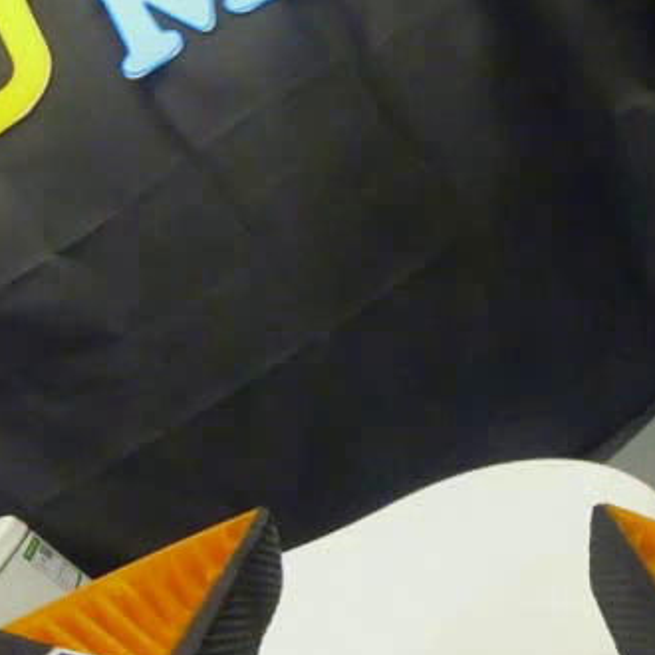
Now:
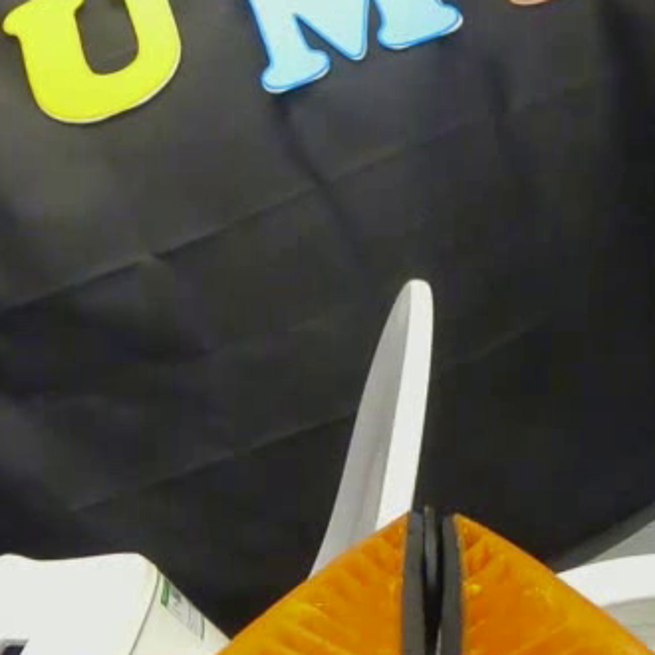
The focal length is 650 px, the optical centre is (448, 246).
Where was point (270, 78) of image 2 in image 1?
[130, 65]
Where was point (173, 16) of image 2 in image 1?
[40, 29]
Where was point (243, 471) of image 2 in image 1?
[180, 448]
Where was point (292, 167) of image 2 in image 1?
[166, 144]
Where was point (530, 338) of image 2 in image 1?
[439, 274]
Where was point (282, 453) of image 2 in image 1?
[213, 425]
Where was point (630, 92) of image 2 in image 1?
[499, 12]
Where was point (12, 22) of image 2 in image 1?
out of view
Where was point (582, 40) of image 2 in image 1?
out of view
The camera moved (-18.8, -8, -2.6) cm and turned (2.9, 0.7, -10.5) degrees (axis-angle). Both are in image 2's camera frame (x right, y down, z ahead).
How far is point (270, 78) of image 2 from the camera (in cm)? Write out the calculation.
Same point in image 1: (130, 65)
Lens distortion: too large to triangulate
Depth: about 101.4 cm
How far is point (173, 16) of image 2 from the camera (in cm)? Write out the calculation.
Same point in image 1: (40, 29)
Lens distortion: too large to triangulate
Depth: about 97.8 cm
